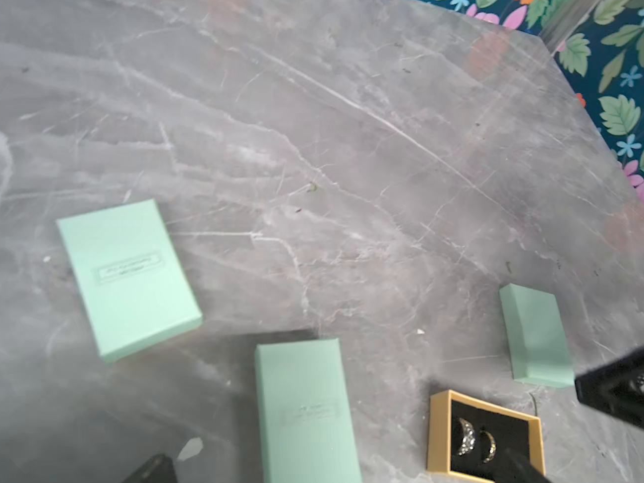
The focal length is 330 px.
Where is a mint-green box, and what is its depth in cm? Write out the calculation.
Position in the image: (305, 423)
Edge pixels: (259, 428), (351, 414)
Apparent span = sqrt((351 - 259)**2 + (428 - 414)**2) = 93 px
True span ~ 5.1 cm
Distance from the camera = focal length * true span / apparent span = 330 * 5.1 / 93 = 18.1 cm
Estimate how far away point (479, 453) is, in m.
0.225
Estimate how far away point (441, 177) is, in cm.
35.3
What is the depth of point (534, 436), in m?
0.236
